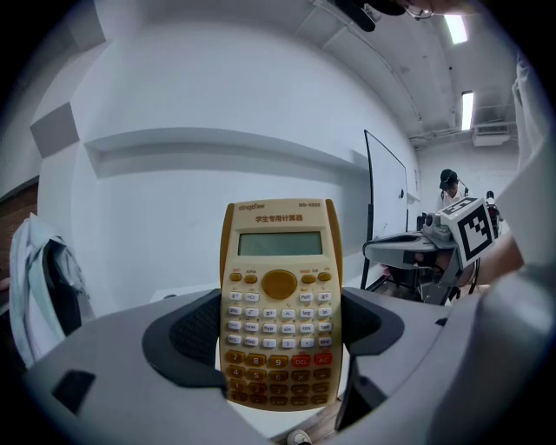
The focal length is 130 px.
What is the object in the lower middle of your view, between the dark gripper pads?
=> It is a calculator with a tan and gold case.
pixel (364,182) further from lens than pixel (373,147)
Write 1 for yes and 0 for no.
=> 1
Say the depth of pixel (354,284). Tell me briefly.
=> The distance from the camera to pixel (354,284) is 130.0 cm.
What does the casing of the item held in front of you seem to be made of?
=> It seems to be made of hard plastic.
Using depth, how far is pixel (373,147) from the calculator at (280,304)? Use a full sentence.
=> The actual distance between pixel (373,147) and the calculator at (280,304) is close to 121.0 cm.
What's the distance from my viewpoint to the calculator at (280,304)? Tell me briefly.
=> The calculator at (280,304) sits 8.3 cm from the camera.
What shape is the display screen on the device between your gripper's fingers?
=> The screen is a wide rectangle.
